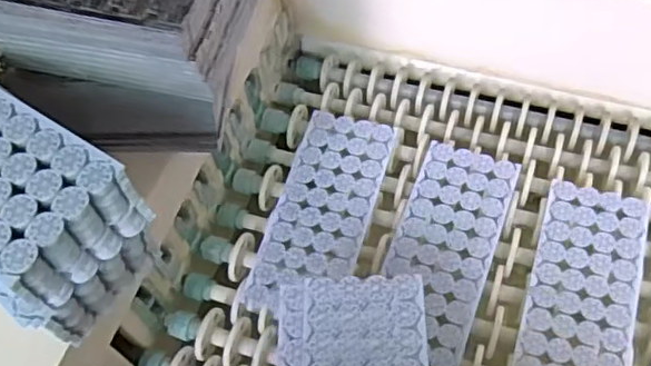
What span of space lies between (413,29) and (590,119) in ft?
0.614

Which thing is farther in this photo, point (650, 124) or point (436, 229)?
point (650, 124)

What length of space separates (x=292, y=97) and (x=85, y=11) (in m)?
0.301

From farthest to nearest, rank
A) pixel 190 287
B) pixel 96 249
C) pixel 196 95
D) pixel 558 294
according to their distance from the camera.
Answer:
pixel 190 287 > pixel 558 294 > pixel 196 95 > pixel 96 249

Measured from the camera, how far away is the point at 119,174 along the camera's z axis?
37.2 centimetres

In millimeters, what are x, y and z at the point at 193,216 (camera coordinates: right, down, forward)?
(-110, 28, 580)

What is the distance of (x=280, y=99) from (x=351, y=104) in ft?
0.234

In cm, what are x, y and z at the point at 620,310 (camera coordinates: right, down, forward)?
(22.5, 9.8, 52.1)

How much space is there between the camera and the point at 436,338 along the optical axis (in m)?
0.524

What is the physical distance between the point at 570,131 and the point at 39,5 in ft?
1.473

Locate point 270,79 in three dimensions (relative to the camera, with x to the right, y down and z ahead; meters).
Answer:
(-0.053, -0.100, 0.672)

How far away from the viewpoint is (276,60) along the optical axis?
26.48 inches

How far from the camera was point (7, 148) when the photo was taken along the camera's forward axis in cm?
38.5

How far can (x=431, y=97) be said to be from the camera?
2.170 ft

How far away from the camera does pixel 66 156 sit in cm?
37.8

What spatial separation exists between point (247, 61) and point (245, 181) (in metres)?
0.109

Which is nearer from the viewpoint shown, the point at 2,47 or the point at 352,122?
the point at 2,47

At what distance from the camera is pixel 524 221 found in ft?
1.934

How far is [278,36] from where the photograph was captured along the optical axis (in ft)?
2.174

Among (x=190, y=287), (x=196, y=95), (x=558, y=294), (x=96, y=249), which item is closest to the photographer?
(x=96, y=249)

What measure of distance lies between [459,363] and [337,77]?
1.017 ft

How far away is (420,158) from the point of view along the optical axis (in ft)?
2.034

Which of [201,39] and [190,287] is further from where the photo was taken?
[190,287]
